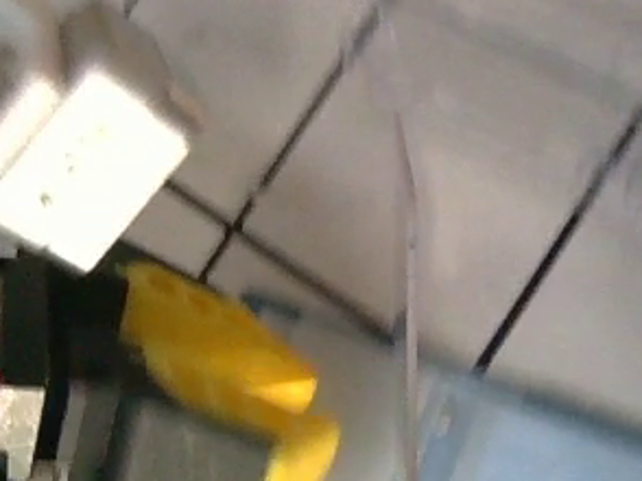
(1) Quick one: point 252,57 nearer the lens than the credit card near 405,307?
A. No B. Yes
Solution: A
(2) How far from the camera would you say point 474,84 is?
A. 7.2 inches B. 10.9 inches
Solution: B
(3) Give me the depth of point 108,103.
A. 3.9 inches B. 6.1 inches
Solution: B
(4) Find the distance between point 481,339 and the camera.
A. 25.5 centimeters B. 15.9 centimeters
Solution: A
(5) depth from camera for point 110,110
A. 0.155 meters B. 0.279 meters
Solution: A
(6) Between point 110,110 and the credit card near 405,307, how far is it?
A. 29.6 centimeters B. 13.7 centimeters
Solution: B
